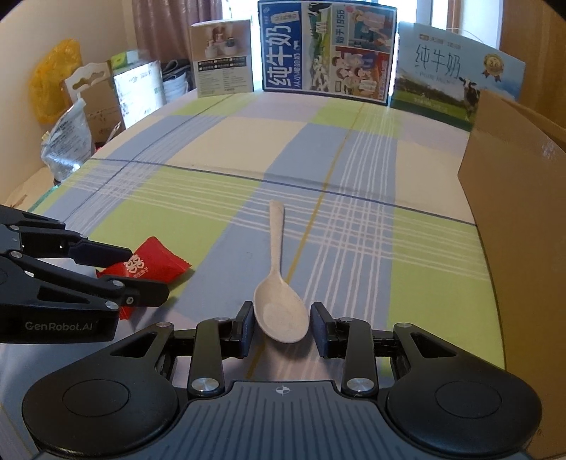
Input: Does the camera see the surface at [94, 323] from a shorter distance than the surface at [140, 38]? Yes or no?
Output: yes
Input: Which is the closer of the two, the surface at [111, 53] or the surface at [305, 80]?
Output: surface at [305, 80]
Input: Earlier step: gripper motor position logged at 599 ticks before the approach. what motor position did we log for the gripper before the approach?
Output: The gripper motor position was logged at 599 ticks.
Input: For the pale spoon at [279, 294] and the surface at [484, 177], whose distance to the camera is larger?
Output: surface at [484, 177]
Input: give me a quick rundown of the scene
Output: A pale spoon sits near the black gripper over a table with a striped blue, green and white covering. There's a small red item by another black gripper-like part on the left and a brown cardboard box on the right. Several printed boxes or packages stand along the far side, in front of a window.
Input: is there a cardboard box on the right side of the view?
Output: Yes, a brown one
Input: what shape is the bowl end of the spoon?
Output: Oval, rounded
